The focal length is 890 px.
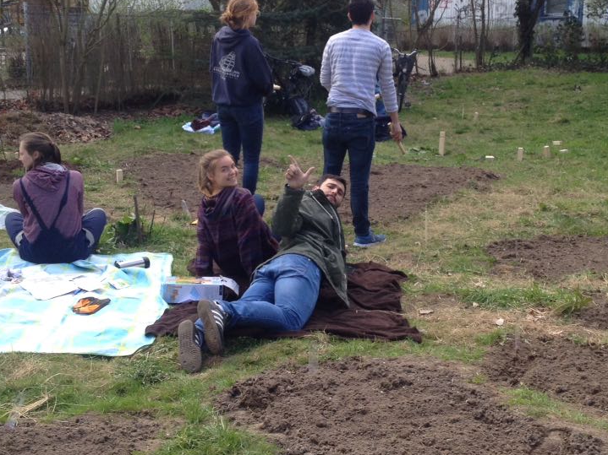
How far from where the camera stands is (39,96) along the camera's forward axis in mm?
15406

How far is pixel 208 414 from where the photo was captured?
4.11 m

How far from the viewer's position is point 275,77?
16.1 metres

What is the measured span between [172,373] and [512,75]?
18.8 meters

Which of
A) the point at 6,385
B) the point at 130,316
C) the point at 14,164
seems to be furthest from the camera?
the point at 14,164

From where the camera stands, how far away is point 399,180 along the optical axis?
992 centimetres

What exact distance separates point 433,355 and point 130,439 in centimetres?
171

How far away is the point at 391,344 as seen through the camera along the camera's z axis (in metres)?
4.95

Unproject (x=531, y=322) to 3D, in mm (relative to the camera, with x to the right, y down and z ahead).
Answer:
(1367, 568, 5315)

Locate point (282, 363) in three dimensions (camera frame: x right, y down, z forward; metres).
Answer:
(-0.11, 0.72, 4.72)

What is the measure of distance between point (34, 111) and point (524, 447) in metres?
12.9

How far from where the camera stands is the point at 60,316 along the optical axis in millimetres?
5537

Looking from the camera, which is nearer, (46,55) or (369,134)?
(369,134)

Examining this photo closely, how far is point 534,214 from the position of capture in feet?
26.8

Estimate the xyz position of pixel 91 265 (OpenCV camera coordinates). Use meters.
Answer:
(-1.54, 0.27, 6.51)

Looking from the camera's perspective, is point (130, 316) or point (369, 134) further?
point (369, 134)

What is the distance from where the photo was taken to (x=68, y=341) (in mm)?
5157

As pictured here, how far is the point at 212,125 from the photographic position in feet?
47.7

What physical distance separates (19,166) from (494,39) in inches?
775

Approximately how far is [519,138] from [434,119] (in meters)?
2.83

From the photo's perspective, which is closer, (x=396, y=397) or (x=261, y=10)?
(x=396, y=397)

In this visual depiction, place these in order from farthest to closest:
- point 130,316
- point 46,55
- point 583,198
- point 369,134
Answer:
point 46,55
point 583,198
point 369,134
point 130,316

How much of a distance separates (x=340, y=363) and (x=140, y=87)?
12.8 m
